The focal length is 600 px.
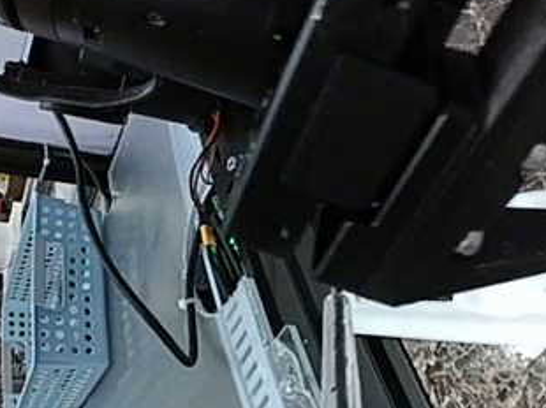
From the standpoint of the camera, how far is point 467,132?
8.7 centimetres

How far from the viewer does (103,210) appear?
68.4 cm

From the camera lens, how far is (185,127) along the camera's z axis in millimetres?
489

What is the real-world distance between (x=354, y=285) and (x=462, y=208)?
0.024m

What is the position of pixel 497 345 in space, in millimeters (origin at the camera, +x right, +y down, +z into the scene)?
(71, 45, 178)

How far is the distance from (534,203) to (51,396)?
1.920ft

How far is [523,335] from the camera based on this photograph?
0.534ft

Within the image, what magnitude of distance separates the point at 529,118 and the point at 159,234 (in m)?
0.441

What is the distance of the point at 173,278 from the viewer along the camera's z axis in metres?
0.460

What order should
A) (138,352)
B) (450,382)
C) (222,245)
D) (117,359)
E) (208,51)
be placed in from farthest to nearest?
(117,359)
(138,352)
(222,245)
(450,382)
(208,51)

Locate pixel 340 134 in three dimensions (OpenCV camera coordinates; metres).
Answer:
(0.010, -0.010, 0.089)

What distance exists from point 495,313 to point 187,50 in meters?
0.123

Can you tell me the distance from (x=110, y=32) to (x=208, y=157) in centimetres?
31.5

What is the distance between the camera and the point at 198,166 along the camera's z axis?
0.438 metres

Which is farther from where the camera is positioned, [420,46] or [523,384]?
[523,384]

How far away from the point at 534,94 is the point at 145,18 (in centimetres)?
6.7

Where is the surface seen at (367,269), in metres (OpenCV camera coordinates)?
(0.016, 0.012, 0.104)

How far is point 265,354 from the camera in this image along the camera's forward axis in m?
0.321

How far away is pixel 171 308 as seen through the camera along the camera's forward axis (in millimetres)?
455

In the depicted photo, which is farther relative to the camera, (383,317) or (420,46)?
(383,317)

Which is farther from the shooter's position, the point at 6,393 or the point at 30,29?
the point at 6,393

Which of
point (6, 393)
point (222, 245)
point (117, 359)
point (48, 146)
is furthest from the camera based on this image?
point (6, 393)

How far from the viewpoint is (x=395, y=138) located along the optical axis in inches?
3.49
